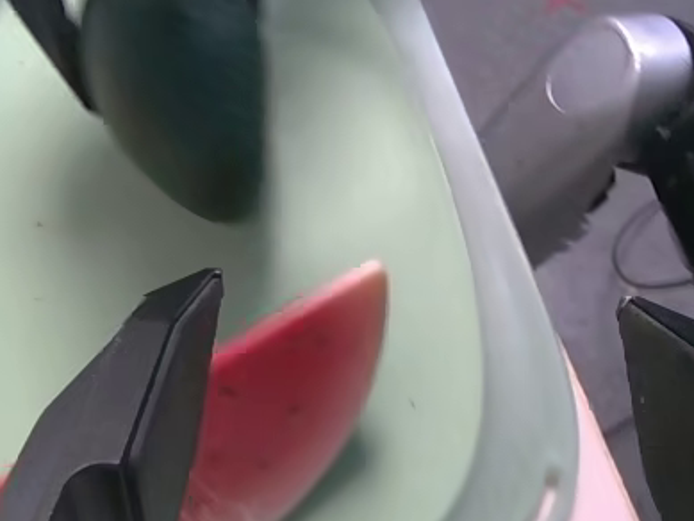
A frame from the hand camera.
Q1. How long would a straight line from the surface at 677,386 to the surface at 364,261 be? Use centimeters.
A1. Around 14.5 cm.

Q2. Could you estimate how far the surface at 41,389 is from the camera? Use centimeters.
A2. Around 22.1 cm.

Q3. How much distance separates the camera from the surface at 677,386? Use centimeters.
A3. Around 10.2 cm.

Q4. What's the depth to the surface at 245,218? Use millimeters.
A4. Around 250 mm.

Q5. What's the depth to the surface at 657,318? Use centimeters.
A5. Around 11.1 cm.

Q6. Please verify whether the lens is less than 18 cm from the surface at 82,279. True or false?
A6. False.

